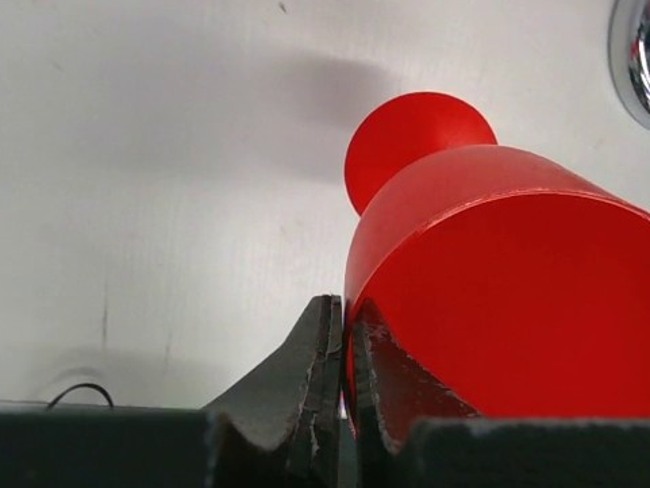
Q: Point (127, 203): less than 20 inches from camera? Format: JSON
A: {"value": true}
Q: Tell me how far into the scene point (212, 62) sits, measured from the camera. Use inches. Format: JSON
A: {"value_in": 13.7}
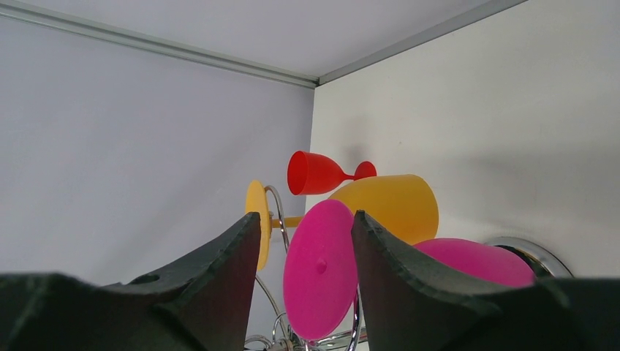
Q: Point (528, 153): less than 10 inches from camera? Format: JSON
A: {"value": false}
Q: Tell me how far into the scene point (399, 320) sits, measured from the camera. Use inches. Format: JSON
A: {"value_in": 3.0}
